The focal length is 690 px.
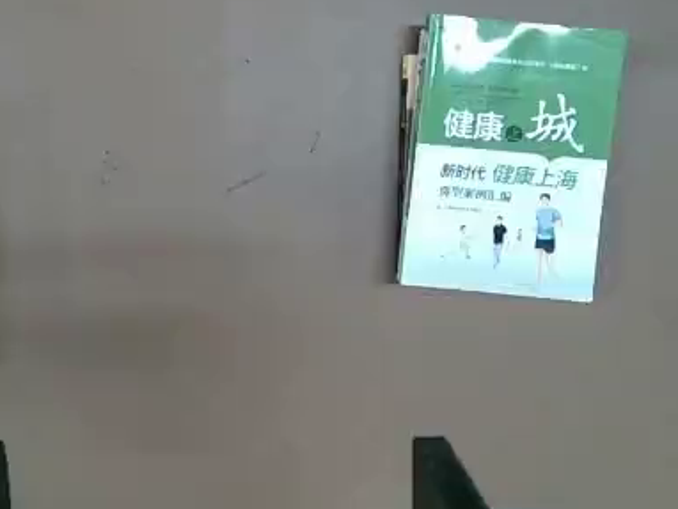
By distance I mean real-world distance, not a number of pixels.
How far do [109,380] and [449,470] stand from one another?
0.584 metres

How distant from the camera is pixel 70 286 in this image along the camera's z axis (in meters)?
0.631

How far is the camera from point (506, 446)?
0.709 meters

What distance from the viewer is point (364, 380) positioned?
0.681m

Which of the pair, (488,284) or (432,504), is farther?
(488,284)

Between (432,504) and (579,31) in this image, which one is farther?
(579,31)

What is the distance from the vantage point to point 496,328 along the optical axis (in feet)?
2.257

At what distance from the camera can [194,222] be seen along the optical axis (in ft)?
2.084

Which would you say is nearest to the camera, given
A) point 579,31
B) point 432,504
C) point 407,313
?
point 432,504

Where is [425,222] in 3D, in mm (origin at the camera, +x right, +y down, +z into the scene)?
(75, -29, 622)

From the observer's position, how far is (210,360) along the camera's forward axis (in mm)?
660

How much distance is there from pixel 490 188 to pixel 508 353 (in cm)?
17.2

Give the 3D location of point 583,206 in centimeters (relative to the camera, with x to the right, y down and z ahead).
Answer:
(21.2, -4.3, 63.0)

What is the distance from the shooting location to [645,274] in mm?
696

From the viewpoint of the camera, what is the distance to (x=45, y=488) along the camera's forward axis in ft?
2.169

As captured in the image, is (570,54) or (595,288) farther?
(595,288)

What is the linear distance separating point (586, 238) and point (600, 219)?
21 millimetres

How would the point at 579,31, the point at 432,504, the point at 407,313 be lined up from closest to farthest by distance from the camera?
the point at 432,504 → the point at 579,31 → the point at 407,313

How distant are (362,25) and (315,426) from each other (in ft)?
1.260

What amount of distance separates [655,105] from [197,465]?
0.554 m

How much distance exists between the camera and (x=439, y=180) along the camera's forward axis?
0.616 m

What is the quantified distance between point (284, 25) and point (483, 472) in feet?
1.550

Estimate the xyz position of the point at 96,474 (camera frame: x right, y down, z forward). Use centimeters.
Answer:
(-23.7, 21.6, 66.5)
